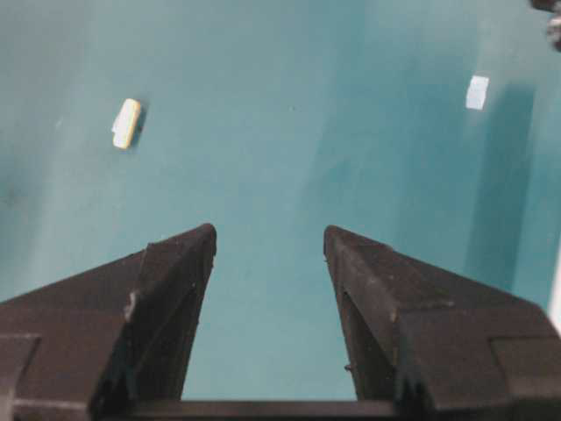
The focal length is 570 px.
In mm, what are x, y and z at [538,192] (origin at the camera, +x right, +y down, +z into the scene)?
(141, -14, 308)

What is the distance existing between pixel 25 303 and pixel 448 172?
251mm

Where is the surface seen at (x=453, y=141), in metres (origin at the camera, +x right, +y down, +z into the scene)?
(0.094, -0.040, 0.303)

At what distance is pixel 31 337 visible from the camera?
8.1 centimetres

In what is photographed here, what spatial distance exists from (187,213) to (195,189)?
1.3 cm

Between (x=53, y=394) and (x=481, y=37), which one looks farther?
(x=481, y=37)

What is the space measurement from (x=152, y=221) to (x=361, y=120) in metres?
0.12

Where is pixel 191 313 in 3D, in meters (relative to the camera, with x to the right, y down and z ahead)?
(-0.020, 0.023, 0.134)

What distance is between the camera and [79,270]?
279 mm

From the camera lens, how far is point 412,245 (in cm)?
30.0

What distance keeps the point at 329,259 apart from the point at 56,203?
0.592 ft

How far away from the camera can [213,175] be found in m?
0.29

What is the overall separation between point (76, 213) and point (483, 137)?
215 millimetres

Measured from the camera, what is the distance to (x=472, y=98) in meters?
0.30

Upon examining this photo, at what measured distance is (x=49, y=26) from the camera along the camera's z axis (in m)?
0.28

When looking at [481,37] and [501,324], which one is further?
[481,37]

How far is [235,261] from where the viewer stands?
0.947 ft

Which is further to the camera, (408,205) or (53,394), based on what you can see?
(408,205)

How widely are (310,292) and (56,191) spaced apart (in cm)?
13.6

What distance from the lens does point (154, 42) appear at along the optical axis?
0.939 feet

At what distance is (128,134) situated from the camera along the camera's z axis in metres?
0.28
